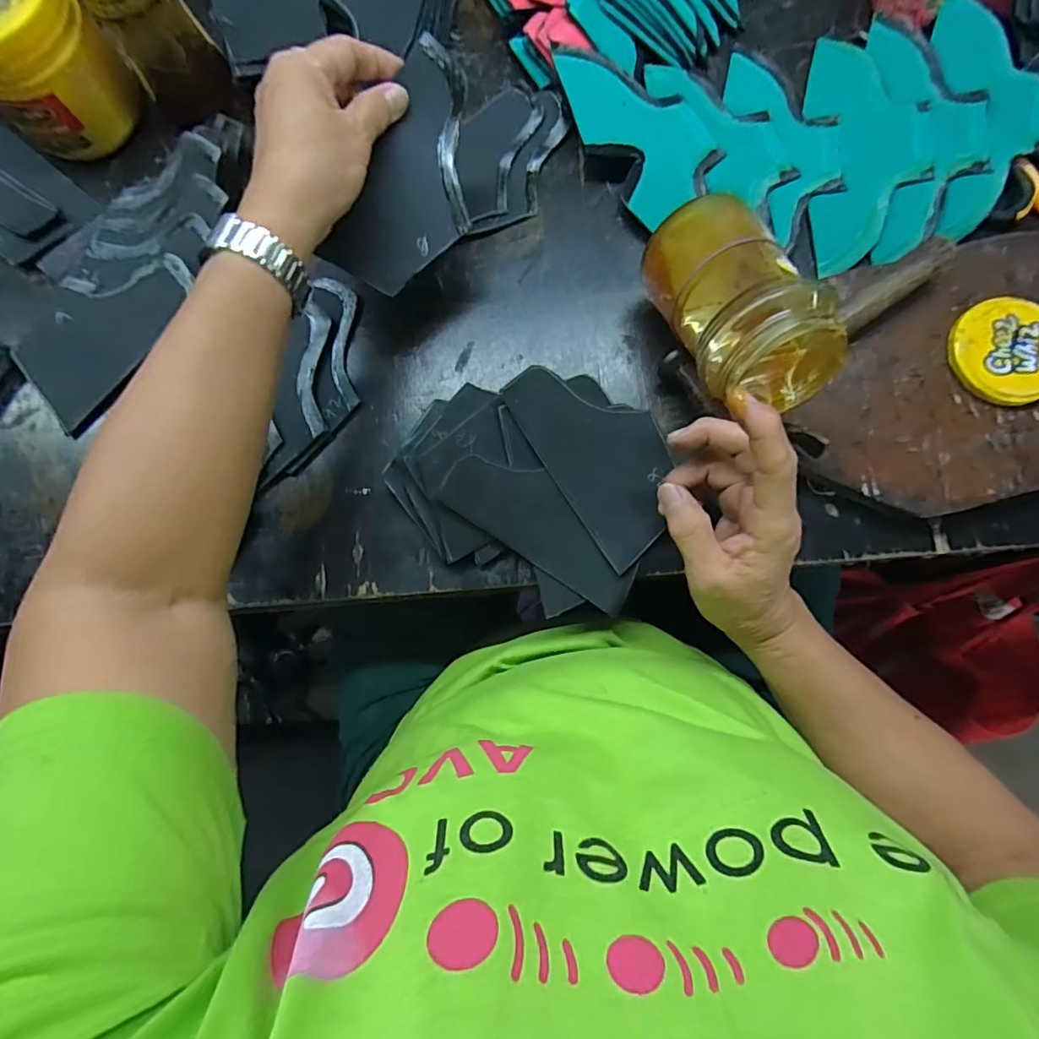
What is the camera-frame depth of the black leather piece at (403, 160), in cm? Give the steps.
Edge pixels: (452, 58), (355, 279)
True size parallel to the image plane ≈ 15.3 cm
Size in pixels = √((452 - 355)² + (279 - 58)²) = 241 px
Focal length ≈ 540 px
Depth = focal length × true size / size in pixels = 540 × 15.3 / 241 = 34.3 cm
